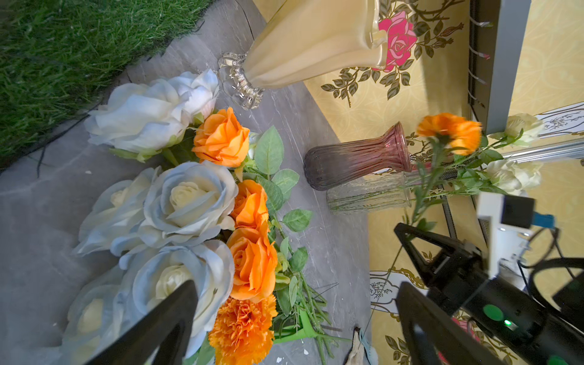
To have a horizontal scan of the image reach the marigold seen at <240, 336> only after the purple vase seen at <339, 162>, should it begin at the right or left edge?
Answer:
right
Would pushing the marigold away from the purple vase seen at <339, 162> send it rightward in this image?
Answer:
no
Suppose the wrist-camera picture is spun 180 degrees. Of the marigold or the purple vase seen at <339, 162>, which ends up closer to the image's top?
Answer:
the marigold
